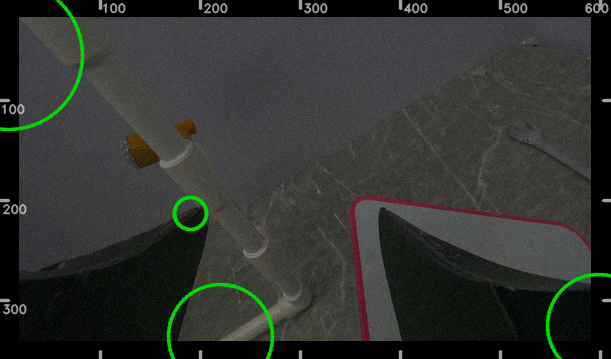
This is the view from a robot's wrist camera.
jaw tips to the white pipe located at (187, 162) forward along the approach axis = 82 mm.
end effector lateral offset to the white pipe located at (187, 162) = Left by 92 mm.
